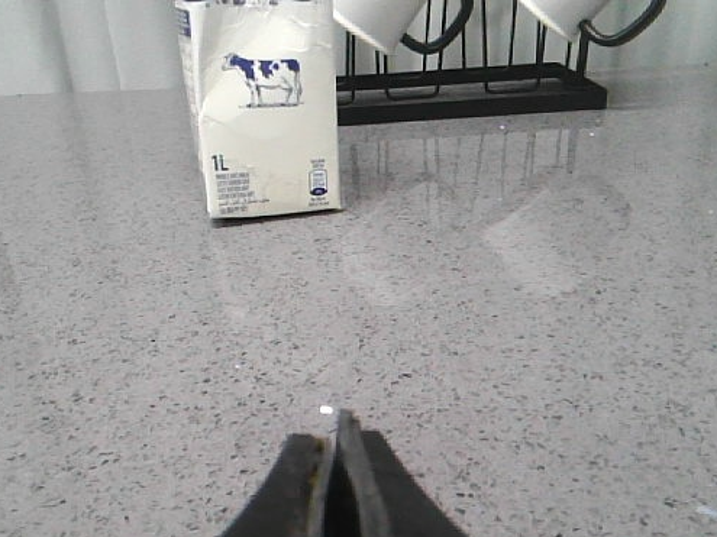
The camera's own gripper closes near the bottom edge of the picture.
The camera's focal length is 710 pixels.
Is the milk at pixel (257, 57) at a distance of less than 200 mm from the tips of the gripper fingers? (Y/N) -> N
